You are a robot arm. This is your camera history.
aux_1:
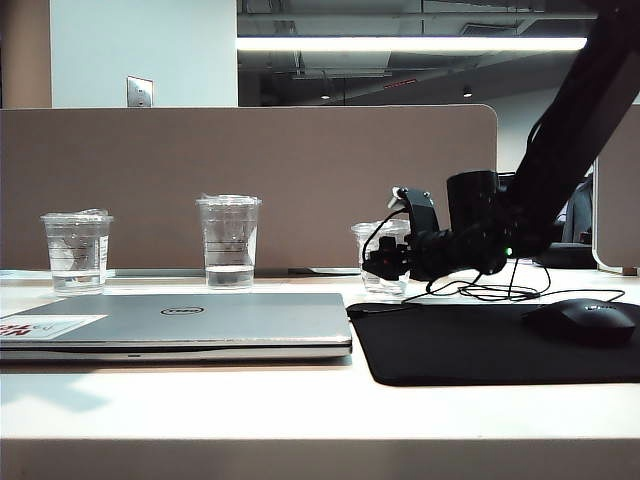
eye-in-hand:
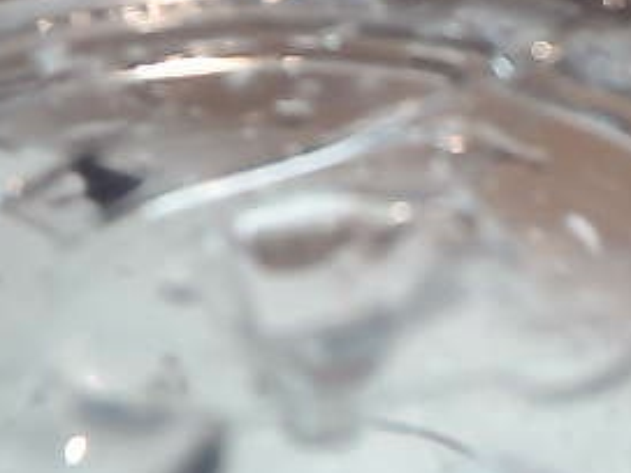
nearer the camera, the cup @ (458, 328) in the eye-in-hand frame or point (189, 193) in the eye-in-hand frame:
The cup @ (458, 328) in the eye-in-hand frame.
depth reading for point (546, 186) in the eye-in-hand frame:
25.7 centimeters.
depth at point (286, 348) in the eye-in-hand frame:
22.6 centimeters.
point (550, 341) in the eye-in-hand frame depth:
21.7 centimeters.
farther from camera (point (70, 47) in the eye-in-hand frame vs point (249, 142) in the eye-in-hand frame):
Point (70, 47) in the eye-in-hand frame.
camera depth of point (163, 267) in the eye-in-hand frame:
25.5 centimeters.
